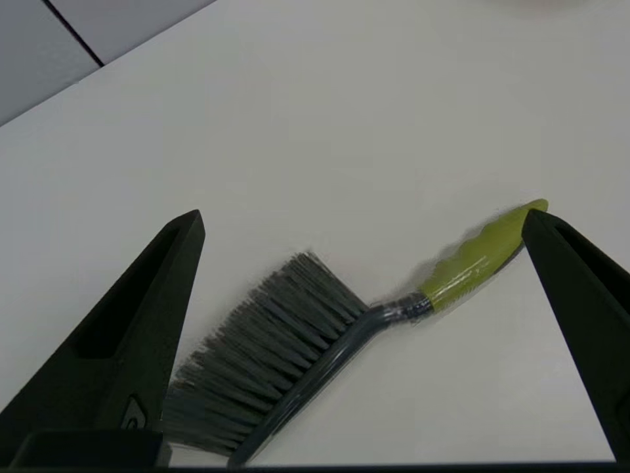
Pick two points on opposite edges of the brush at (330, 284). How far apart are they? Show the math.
Physical size ~ 7.1 cm
Endpoints: (306, 252), (371, 338)
Size in pixels = sqrt((371 - 306)**2 + (338 - 252)**2) = 108 px
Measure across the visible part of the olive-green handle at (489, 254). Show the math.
Physical size ~ 2.6 cm
Endpoints: (475, 237), (500, 267)
Size in pixels = sqrt((500 - 475)**2 + (267 - 237)**2) = 39 px
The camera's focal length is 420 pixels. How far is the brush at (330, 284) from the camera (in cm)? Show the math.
Depth = focal length * physical size / size in pixels = 420 * 7.1 / 108 = 27.6 cm
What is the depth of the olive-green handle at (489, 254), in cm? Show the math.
Depth = focal length * physical size / size in pixels = 420 * 2.6 / 39 = 28.0 cm
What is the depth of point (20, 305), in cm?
32.1
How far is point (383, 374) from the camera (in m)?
0.290
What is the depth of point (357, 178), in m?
0.333
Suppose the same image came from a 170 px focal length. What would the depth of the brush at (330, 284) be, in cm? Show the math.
Depth = focal length * physical size / size in pixels = 170 * 7.1 / 108 = 11.2 cm
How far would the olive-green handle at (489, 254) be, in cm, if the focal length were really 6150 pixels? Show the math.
Depth = focal length * physical size / size in pixels = 6150 * 2.6 / 39 = 410.0 cm
